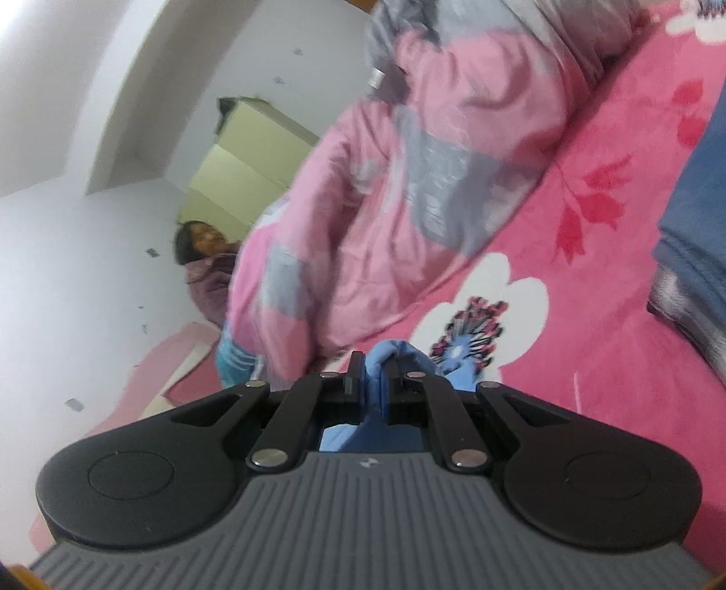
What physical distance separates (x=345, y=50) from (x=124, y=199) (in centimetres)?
206.2

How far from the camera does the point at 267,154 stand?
2095 millimetres

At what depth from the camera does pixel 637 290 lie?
0.569 ft

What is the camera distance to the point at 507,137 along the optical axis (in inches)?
14.72

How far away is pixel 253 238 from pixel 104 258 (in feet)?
4.986

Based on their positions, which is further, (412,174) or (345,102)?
(345,102)

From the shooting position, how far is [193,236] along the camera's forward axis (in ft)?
3.893

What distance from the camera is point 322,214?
718mm

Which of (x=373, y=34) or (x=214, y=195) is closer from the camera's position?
(x=373, y=34)

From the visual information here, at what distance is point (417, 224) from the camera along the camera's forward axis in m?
0.488

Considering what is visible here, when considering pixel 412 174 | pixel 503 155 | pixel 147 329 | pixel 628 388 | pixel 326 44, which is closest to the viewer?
pixel 628 388

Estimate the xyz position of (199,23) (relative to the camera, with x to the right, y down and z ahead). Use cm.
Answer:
(-141.0, -217.3, 194.2)

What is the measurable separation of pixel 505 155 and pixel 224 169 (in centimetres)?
222.2

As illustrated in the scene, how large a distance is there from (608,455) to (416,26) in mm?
735

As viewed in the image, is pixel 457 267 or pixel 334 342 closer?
pixel 457 267

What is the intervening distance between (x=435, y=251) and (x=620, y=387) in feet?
1.140

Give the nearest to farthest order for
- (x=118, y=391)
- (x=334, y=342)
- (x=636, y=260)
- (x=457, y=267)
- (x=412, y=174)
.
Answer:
(x=636, y=260), (x=457, y=267), (x=412, y=174), (x=334, y=342), (x=118, y=391)

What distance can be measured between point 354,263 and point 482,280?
30.7 centimetres

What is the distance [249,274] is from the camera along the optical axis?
33.47 inches

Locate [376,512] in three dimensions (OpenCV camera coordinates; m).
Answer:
(0.001, 0.036, 0.044)

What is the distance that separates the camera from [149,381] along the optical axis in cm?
129.2

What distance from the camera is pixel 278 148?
207.7cm

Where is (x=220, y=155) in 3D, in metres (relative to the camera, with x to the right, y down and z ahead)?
(-1.042, -0.893, 2.108)
